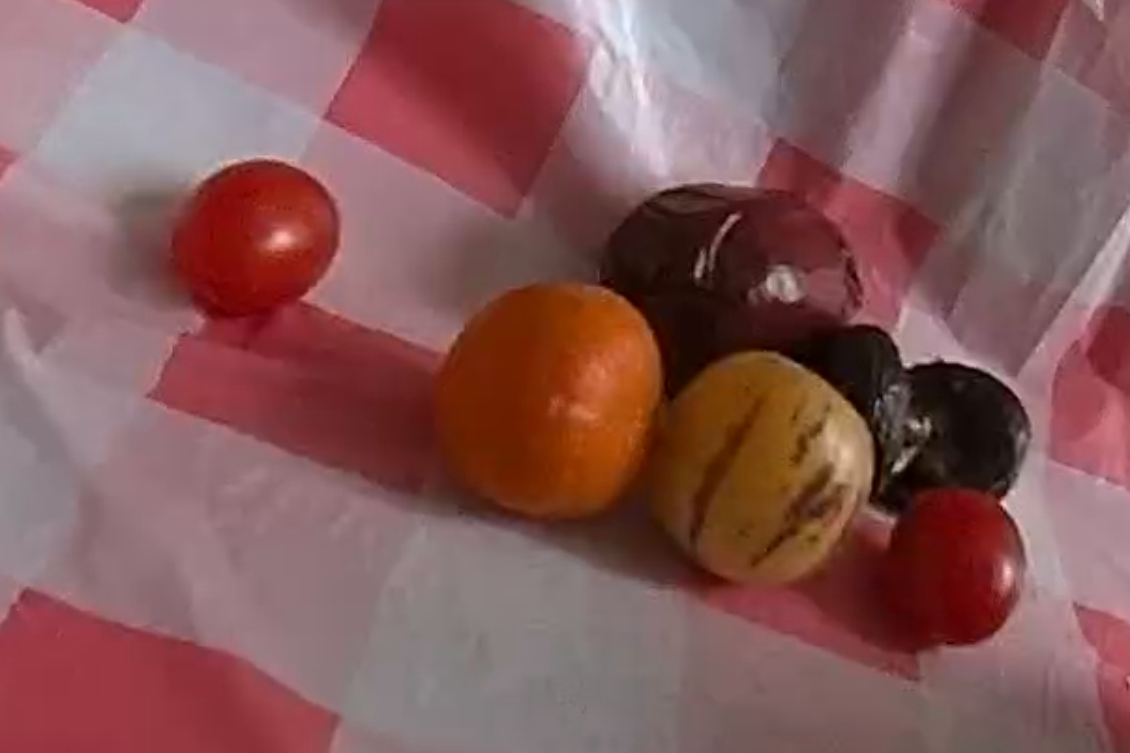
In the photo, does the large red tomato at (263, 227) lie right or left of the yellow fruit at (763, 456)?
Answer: left
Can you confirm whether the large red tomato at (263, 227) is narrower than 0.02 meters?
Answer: no
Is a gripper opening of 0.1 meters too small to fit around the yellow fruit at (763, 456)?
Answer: no
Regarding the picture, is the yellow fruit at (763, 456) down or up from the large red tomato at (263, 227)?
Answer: down
